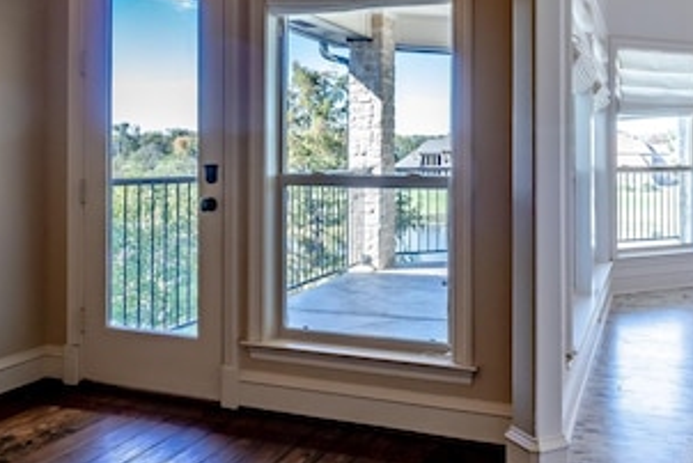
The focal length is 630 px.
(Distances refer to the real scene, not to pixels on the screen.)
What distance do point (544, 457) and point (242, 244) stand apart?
1.58 m

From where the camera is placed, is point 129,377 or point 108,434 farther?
point 129,377

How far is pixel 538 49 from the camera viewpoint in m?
2.21

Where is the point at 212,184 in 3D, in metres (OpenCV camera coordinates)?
(-0.64, -0.24, 3.06)

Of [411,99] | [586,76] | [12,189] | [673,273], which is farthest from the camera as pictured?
[673,273]

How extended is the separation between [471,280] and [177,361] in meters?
1.54

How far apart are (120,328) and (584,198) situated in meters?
3.05

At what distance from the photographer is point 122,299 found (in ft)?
11.2

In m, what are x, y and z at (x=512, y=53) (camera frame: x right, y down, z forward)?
(0.66, -0.71, 2.38)

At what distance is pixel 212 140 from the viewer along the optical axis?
3031 mm

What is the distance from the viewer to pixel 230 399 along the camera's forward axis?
3106 mm

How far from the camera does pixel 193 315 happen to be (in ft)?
10.5

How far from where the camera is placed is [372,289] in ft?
9.91

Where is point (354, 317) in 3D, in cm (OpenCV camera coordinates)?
(4, 38, 302)

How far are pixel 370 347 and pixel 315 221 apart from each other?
2.11ft

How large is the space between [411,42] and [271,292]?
135cm

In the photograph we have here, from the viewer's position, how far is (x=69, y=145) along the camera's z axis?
3.37 m

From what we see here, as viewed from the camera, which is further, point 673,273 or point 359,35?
point 673,273

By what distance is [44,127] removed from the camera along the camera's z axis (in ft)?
11.2

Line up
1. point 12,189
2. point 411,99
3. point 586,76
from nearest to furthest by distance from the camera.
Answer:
point 411,99 < point 12,189 < point 586,76

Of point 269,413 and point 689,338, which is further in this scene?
point 689,338

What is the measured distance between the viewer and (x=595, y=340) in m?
4.03

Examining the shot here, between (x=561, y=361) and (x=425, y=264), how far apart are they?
760 mm
